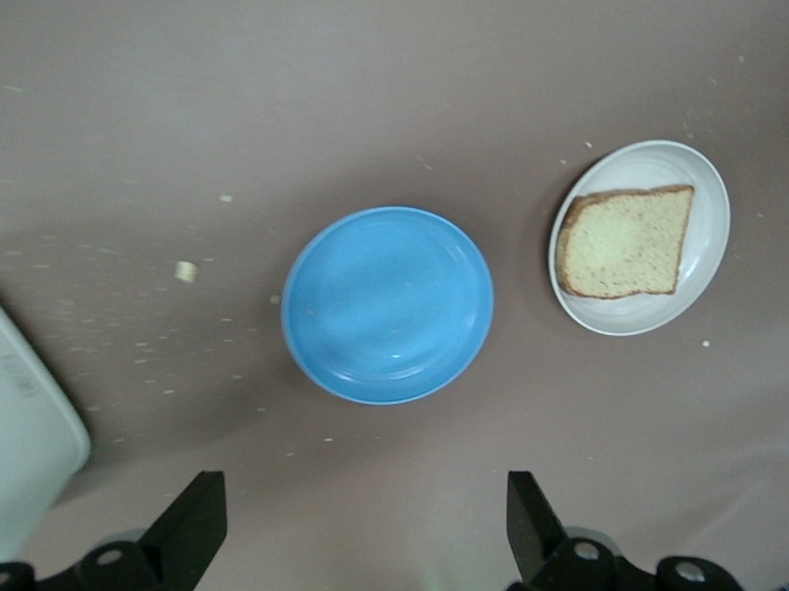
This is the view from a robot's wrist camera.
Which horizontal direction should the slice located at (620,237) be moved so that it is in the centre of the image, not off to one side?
left

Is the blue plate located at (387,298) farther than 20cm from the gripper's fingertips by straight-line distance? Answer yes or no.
yes

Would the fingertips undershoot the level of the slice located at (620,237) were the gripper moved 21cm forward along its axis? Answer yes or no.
yes

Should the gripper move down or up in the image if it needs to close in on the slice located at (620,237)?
up

